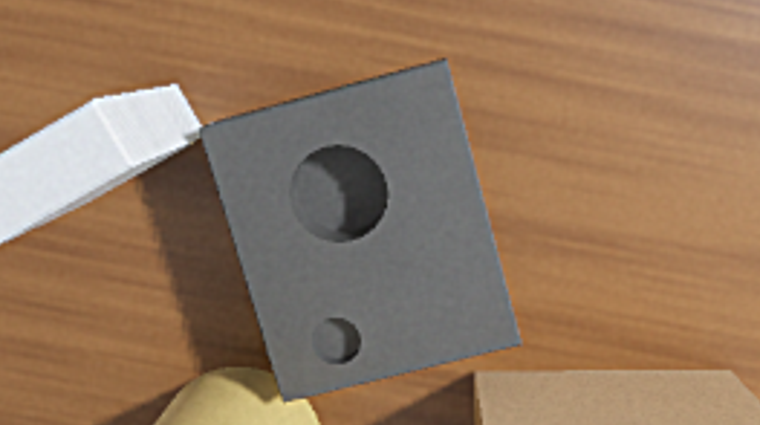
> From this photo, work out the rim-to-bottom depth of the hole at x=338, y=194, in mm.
11
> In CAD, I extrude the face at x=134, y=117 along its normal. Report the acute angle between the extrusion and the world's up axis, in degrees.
90
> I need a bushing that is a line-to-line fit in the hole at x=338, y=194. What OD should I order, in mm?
23
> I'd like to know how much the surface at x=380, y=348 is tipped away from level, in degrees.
0
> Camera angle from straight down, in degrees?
13
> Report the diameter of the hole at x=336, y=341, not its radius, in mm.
12
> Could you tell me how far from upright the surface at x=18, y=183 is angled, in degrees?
90
